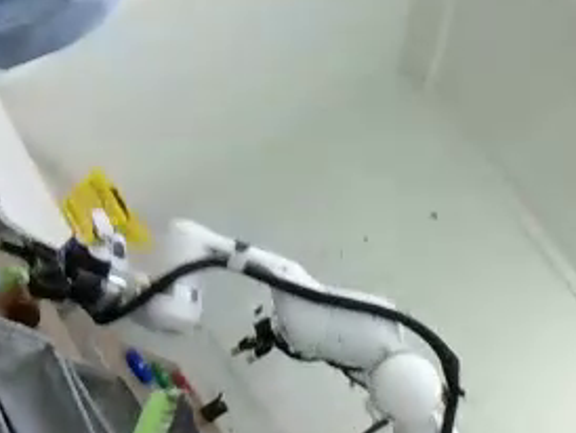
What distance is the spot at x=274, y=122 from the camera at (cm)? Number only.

376.1

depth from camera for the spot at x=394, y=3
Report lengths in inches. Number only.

130.4

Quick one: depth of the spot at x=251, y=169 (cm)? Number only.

388.0

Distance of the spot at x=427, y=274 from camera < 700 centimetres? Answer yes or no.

yes

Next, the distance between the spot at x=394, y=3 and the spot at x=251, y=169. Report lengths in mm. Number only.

1133

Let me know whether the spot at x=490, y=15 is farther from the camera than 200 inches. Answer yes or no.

no

